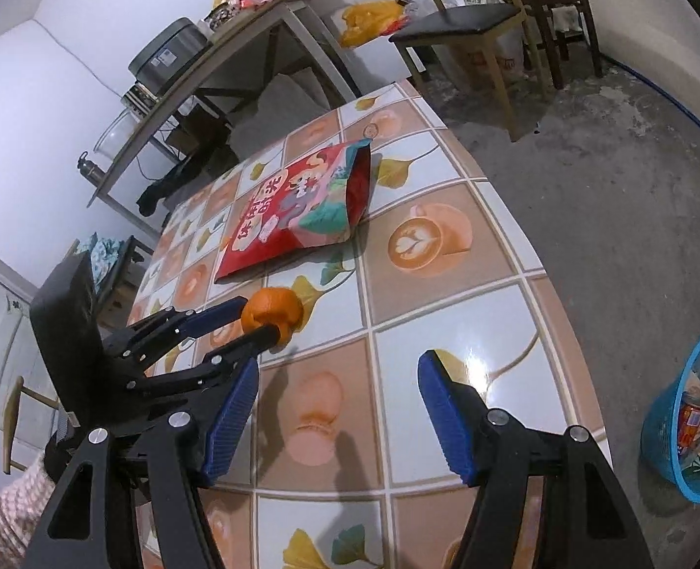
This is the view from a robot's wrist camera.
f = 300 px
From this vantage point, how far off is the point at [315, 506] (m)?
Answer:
I'd estimate 0.141 metres.
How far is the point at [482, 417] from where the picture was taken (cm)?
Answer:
Around 7.6 centimetres.
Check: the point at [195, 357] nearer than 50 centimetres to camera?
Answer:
Yes.
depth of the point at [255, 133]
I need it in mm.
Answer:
I'd estimate 1187 millimetres.
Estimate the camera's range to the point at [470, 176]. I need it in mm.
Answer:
I'd say 212 millimetres.
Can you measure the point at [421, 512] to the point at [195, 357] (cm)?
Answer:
roughly 26.0 centimetres
